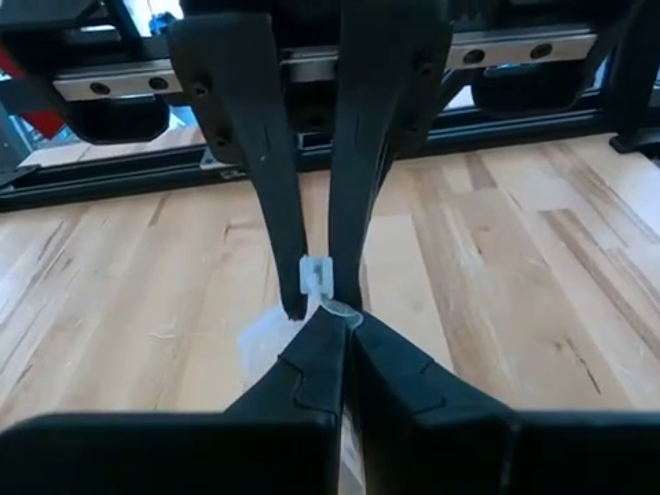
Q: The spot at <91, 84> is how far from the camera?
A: 0.140 m
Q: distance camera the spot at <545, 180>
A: 0.429 m
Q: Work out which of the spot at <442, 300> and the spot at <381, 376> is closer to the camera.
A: the spot at <381, 376>
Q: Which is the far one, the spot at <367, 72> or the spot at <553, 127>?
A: the spot at <553, 127>
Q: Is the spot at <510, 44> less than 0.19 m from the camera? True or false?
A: true
